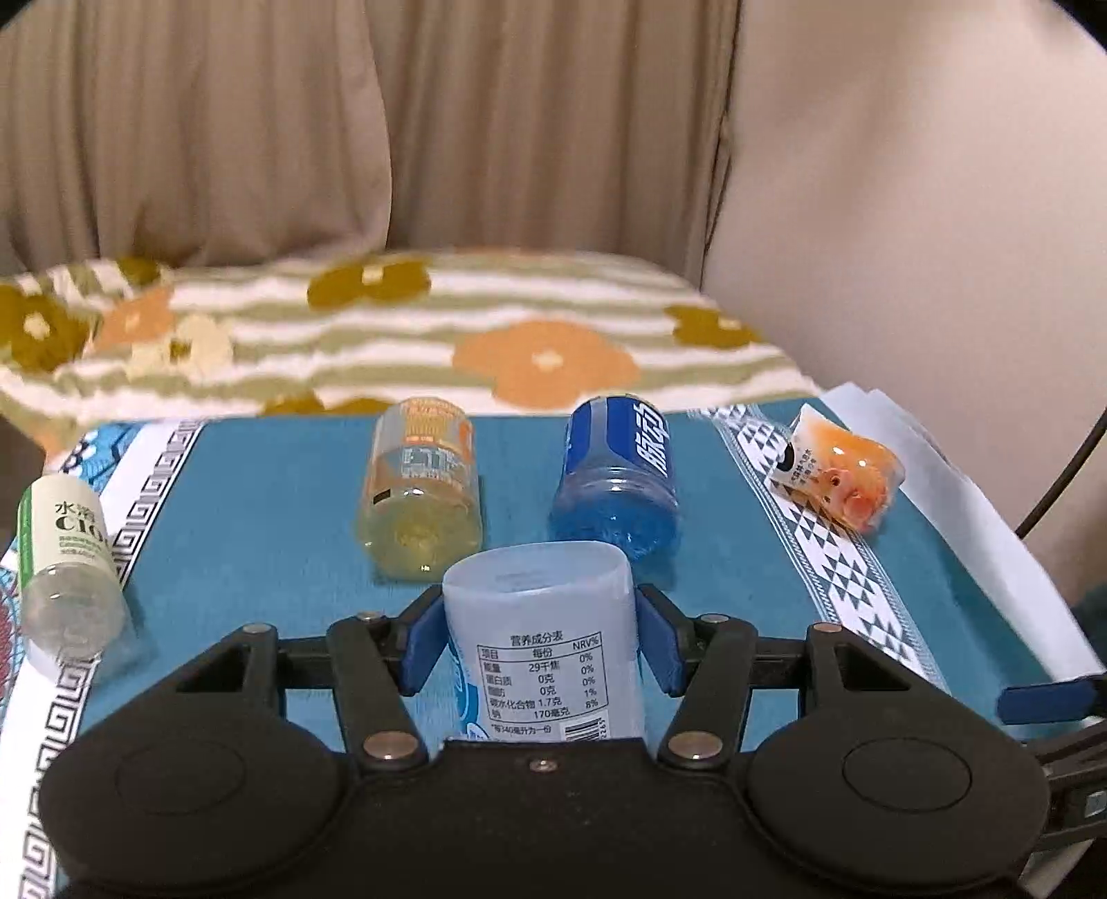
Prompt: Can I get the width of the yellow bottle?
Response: Looks like 5.3 centimeters.

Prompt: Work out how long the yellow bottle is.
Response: It measures roughly 9.3 centimeters.

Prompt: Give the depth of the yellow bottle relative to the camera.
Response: The camera is 21.7 centimeters from the yellow bottle.

